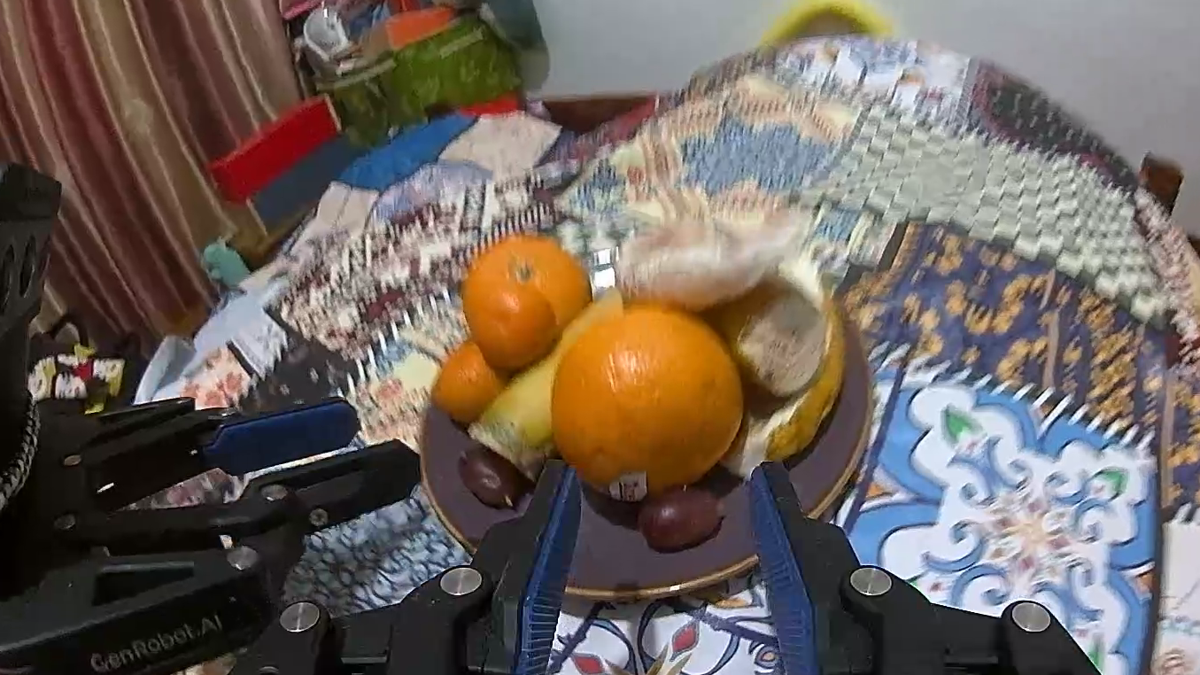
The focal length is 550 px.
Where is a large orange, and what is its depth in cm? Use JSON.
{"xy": [648, 404], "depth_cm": 16.3}
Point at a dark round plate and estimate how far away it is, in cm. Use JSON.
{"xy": [614, 564], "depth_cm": 17.2}
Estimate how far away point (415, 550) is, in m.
0.197
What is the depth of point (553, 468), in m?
0.113
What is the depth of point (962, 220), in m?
0.293
